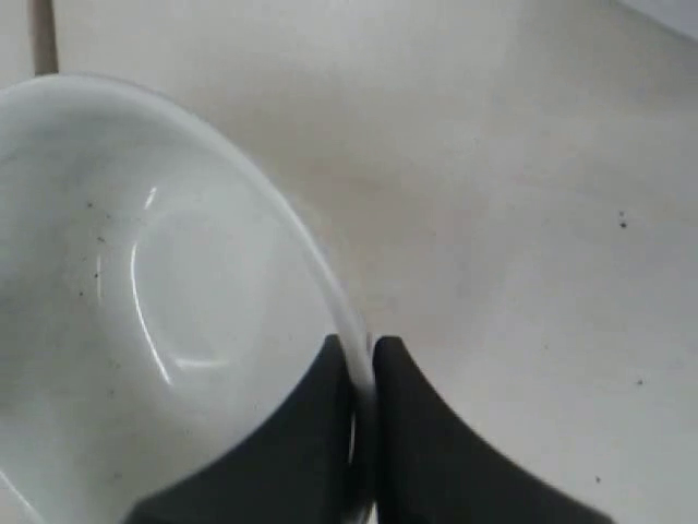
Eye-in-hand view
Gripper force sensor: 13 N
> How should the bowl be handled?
Grip its rim gently and keep it level, as it may be breakable.
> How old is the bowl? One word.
Unknown
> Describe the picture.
A dark two-fingered gripper is at the rim of a shiny white bowl with small dark specks inside, on a pale surface that also has a few specks.
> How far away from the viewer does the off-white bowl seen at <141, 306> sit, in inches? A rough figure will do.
7 inches
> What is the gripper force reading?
The gripper force sensor reads 13 N.
